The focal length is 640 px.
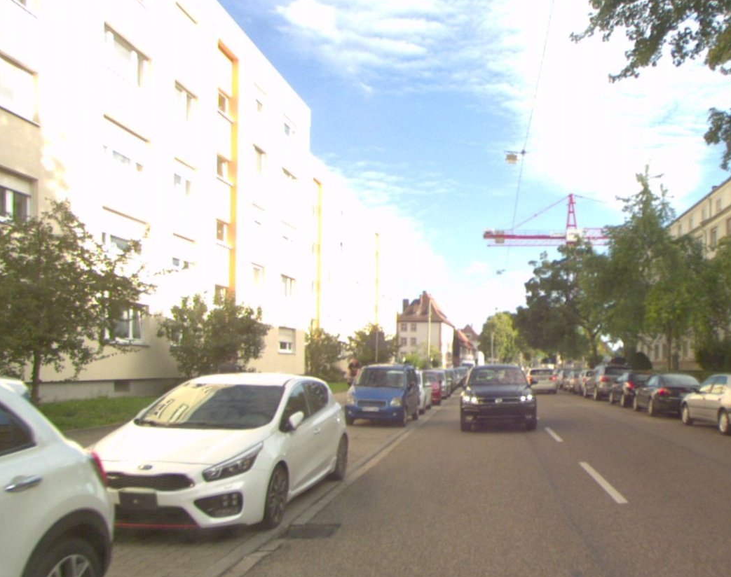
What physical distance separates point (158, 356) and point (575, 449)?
53.5 ft

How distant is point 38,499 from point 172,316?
2177cm

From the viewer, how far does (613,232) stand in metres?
33.6

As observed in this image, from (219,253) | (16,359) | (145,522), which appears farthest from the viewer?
(219,253)

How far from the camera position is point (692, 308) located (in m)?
29.7

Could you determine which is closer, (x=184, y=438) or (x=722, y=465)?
(x=184, y=438)

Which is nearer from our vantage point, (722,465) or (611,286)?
(722,465)

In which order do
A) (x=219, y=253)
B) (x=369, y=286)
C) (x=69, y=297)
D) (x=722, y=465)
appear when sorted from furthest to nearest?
(x=369, y=286)
(x=219, y=253)
(x=69, y=297)
(x=722, y=465)

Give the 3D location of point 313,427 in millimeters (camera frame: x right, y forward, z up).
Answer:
(-555, 7875, -1713)

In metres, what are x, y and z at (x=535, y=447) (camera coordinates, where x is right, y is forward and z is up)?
(3.38, 11.78, -3.10)

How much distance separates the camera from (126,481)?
570cm

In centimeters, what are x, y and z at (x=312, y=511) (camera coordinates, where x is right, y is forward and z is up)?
(-55, 742, -261)

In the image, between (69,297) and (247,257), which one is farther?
(247,257)

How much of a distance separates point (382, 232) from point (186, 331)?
45.3 m

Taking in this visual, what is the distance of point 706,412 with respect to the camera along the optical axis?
13660mm

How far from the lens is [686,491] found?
280 inches

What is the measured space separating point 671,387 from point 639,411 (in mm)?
2960

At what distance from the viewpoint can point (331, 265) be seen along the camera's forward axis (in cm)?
5056

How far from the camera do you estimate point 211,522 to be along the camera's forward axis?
17.9 ft

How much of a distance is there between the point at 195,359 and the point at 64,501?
2107 cm

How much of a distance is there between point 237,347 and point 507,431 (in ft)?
34.8

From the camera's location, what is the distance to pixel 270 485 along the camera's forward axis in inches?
243

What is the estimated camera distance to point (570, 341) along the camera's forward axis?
73.7 m
